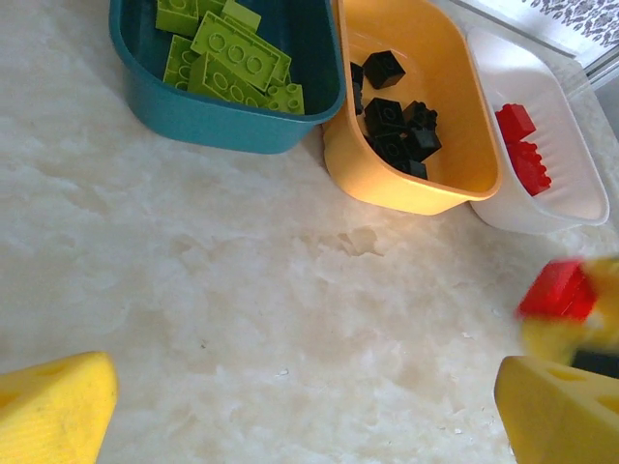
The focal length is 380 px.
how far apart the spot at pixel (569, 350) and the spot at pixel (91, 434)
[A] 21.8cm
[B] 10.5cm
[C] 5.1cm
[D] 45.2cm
A
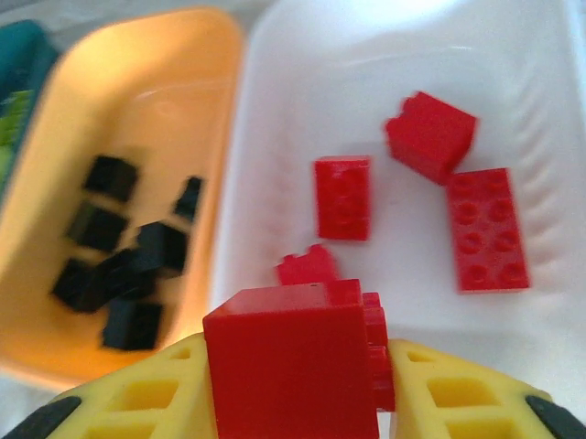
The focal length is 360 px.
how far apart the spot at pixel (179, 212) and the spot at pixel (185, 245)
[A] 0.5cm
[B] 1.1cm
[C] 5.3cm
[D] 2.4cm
D
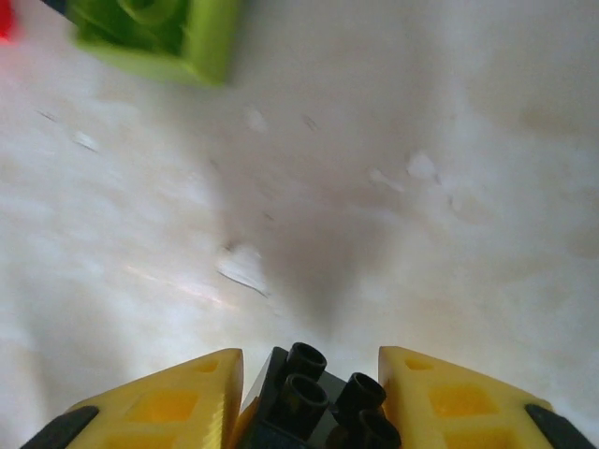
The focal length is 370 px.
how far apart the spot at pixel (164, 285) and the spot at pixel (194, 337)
1.8cm.
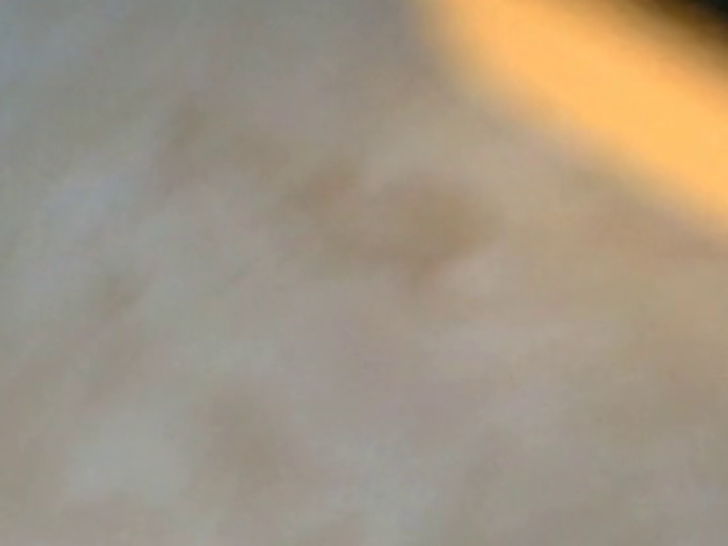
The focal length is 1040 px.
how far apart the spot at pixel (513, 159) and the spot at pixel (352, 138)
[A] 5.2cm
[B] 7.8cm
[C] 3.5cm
C
